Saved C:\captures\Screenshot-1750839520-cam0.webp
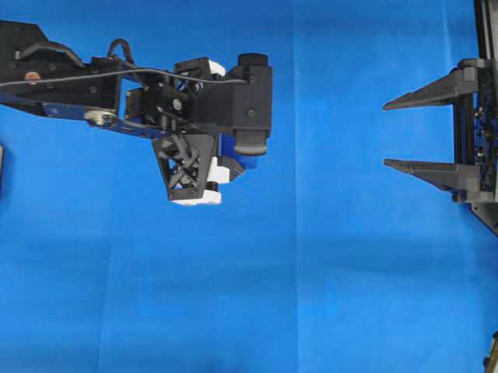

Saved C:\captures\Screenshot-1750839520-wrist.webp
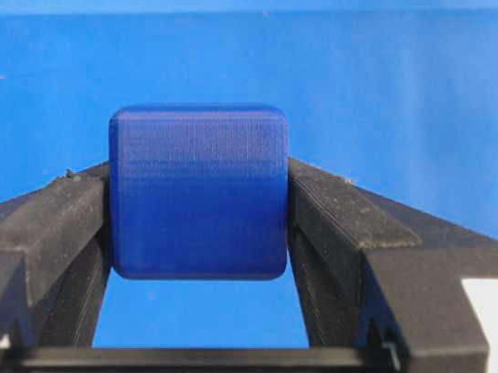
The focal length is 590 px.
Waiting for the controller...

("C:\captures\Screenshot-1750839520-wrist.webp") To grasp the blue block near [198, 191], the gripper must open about 1.6 inches.
